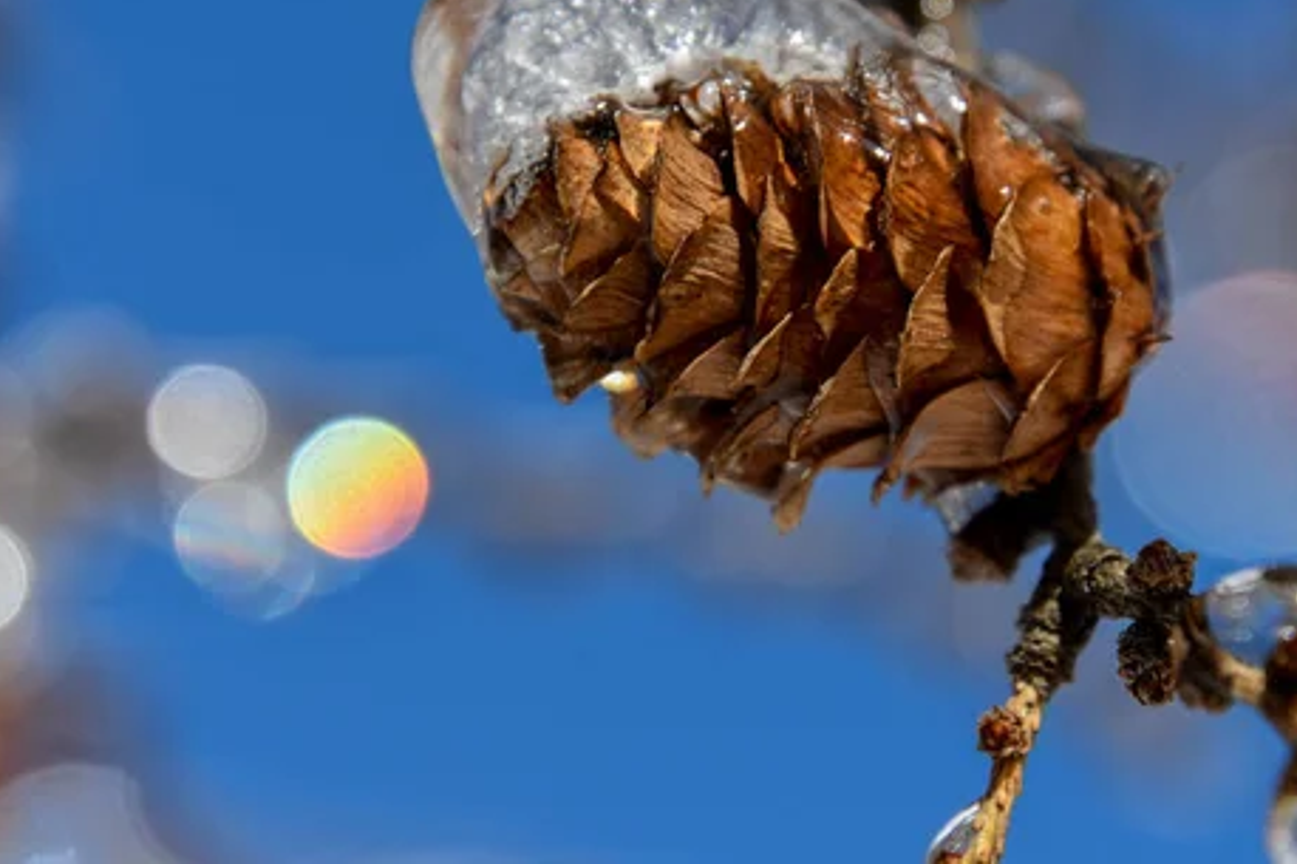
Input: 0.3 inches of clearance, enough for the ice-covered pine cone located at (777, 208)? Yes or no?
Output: no
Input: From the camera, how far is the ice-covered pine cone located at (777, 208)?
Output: 4 inches
